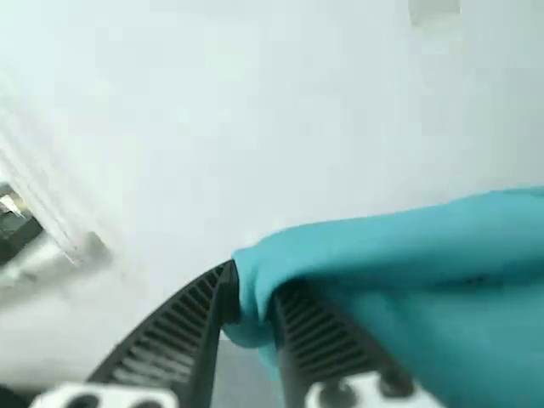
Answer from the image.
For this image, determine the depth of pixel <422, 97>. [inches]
20.0
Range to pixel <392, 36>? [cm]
47.9
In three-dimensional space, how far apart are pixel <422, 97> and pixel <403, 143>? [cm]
6.3
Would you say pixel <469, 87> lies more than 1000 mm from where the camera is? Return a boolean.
false
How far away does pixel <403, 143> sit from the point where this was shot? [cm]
53.2
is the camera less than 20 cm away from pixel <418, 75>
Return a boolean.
false
